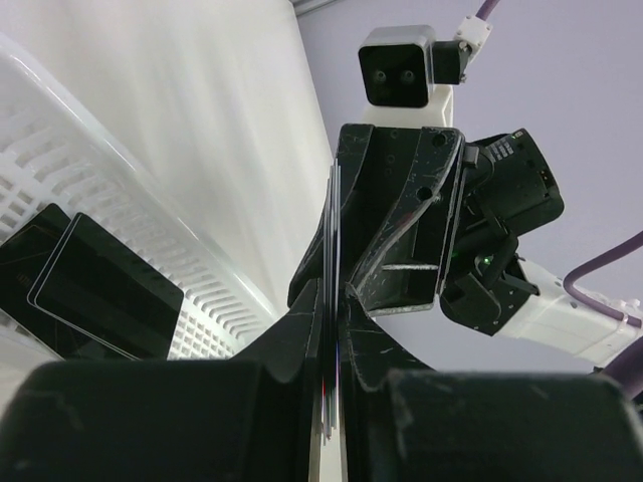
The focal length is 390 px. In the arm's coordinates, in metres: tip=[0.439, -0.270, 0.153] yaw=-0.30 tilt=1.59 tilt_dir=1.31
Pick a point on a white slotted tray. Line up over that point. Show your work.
White slotted tray: at (61, 160)
Where the gripper would land: (88, 350)
Error right in the image ≈ -0.062 m
Error up in the image ≈ 0.067 m
Image right, in the arm's axes = (cos(yaw), sin(yaw)) = (cos(-0.30), sin(-0.30)) = (0.955, -0.296)
Image up, in the arm's axes = (-sin(yaw), cos(yaw)) = (0.296, 0.955)
Move = error right * image right + error up * image up = -0.062 * (0.955, -0.296) + 0.067 * (0.296, 0.955) = (-0.039, 0.082) m
Target = tip + move = (0.439, -0.270) + (-0.039, 0.082) = (0.400, -0.188) m
Distance to move = sqrt((-0.039)^2 + 0.082^2) = 0.091 m
Lined up already (within 0.02 m)? 0.091 >= 0.02, so no
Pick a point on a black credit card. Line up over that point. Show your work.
Black credit card: at (96, 286)
Where the gripper would land: (88, 350)
Error right in the image ≈ -0.012 m (measured parallel to the ground, though from here the point appears right of the landing spot)
Error up in the image ≈ 0.029 m
Image right, in the arm's axes = (cos(yaw), sin(yaw)) = (cos(-0.30), sin(-0.30)) = (0.955, -0.296)
Image up, in the arm's axes = (-sin(yaw), cos(yaw)) = (0.296, 0.955)
Move = error right * image right + error up * image up = -0.012 * (0.955, -0.296) + 0.029 * (0.296, 0.955) = (-0.003, 0.031) m
Target = tip + move = (0.439, -0.270) + (-0.003, 0.031) = (0.436, -0.239) m
Distance to move = sqrt((-0.003)^2 + 0.031^2) = 0.031 m
Lined up already (within 0.02 m)? 0.031 >= 0.02, so no
